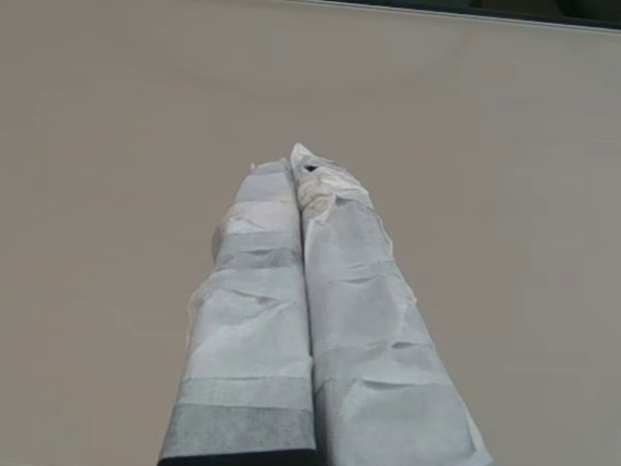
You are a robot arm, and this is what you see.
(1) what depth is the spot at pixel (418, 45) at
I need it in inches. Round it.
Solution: 14 inches.
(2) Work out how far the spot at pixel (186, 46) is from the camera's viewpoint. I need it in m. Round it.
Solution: 0.33 metres.
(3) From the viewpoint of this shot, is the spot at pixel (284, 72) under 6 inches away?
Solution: No.
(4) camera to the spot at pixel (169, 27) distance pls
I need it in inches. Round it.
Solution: 13 inches.
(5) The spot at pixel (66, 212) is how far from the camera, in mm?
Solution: 269 millimetres.
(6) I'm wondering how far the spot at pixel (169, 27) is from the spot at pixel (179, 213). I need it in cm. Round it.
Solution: 12 centimetres.
